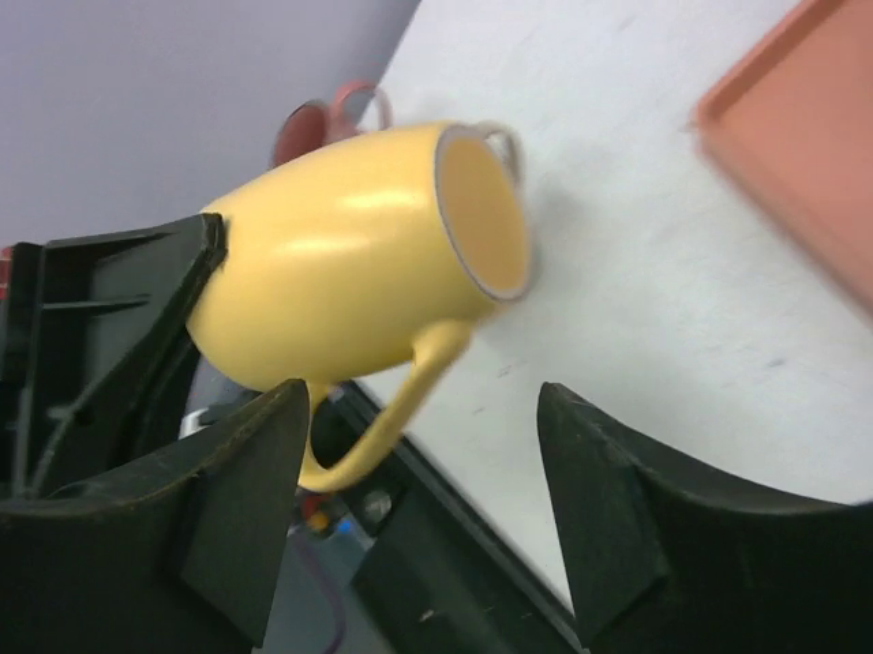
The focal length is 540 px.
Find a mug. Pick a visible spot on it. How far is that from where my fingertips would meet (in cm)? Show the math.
Where the fingertips would meet: at (423, 392), depth ≈ 14.9 cm
Mug: at (343, 273), depth ≈ 15.6 cm
Ahead = object depth - fingertip depth = 15.6 - 14.9 = 0.7 cm
Right of the fingertips ≈ -2.3 cm
Down from the fingertips ≈ -3.4 cm
Straight-line distance = sqrt(ahead^2 + right^2 + down^2) = sqrt(0.7^2 + (-2.3)^2 + (-3.4)^2) = 4.2 cm
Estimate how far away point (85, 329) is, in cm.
19.7
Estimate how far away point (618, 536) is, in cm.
8.6
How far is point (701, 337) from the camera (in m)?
0.365
